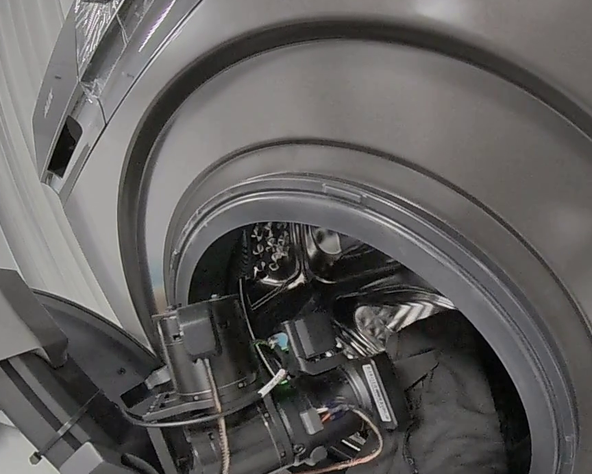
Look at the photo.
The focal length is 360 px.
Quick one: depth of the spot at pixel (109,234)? about 325 mm
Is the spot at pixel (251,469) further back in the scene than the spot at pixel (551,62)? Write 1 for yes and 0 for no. 1
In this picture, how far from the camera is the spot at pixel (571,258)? about 108 mm
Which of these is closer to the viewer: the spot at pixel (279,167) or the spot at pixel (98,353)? the spot at pixel (279,167)
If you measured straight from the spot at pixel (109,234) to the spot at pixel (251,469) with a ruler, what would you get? about 247 mm
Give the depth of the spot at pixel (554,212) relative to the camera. about 108 mm
